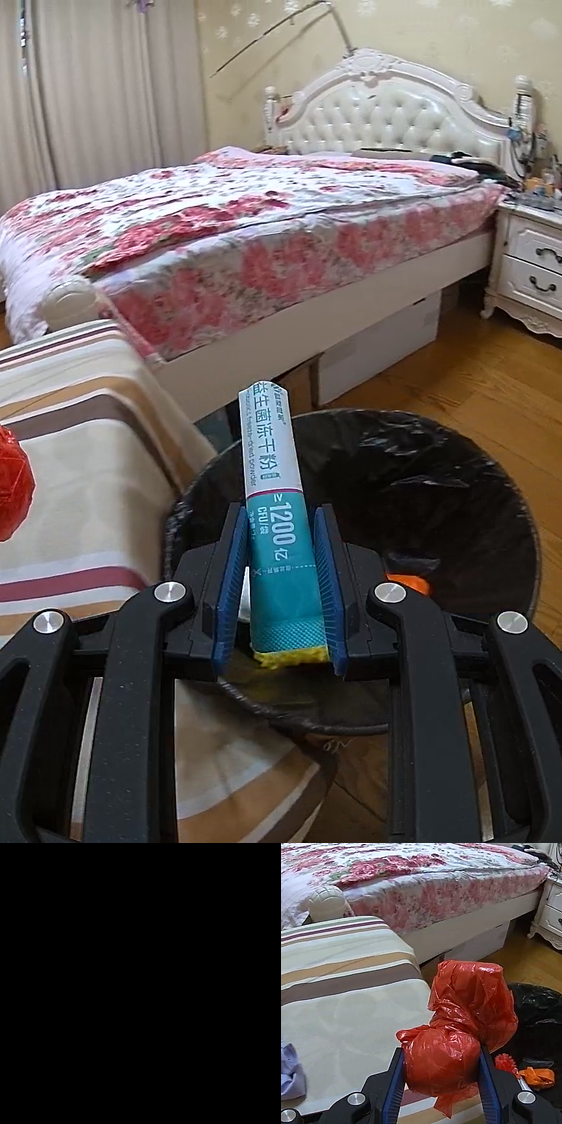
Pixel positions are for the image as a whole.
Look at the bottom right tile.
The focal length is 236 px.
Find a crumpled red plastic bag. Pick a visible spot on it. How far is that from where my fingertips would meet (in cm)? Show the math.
Where the fingertips would meet: pixel (439, 1057), depth ≈ 13.1 cm
Crumpled red plastic bag: pixel (464, 1022), depth ≈ 11.3 cm
Forward = object depth − fingertip depth = 11.3 − 13.1 = -1.8 cm
Right of the fingertips ≈ 1.2 cm
Down from the fingertips ≈ -2.2 cm
Total distance = √(forward² + right² + down²) = √((-1.8)² + 1.2² + (-2.2)²) = 3.1 cm
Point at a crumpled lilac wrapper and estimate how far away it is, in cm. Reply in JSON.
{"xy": [283, 1065], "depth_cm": 14.7}
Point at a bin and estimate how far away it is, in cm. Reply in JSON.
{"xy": [556, 1014], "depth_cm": 39.1}
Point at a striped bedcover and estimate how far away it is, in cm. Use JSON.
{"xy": [314, 983], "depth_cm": 24.1}
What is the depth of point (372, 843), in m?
1.144
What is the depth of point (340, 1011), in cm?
21.8
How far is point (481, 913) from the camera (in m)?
1.097
